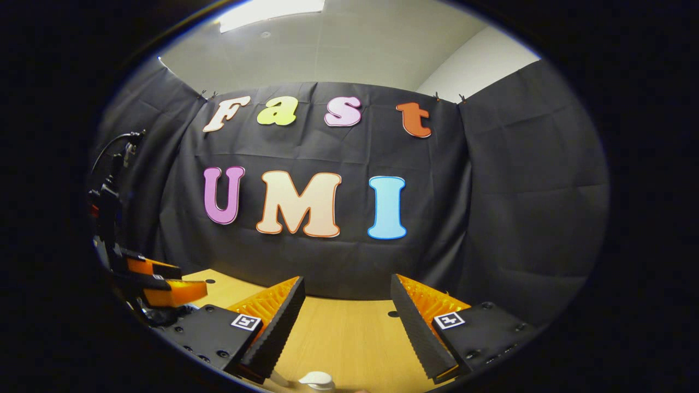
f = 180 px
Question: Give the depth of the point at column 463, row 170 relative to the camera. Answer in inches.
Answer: roughly 32.5 inches

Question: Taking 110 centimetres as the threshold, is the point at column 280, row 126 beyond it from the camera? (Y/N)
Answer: N

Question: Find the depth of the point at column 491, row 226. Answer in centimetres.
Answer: roughly 63.1 centimetres

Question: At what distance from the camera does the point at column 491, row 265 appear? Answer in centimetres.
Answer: roughly 57.2 centimetres

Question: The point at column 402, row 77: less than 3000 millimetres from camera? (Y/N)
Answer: Y

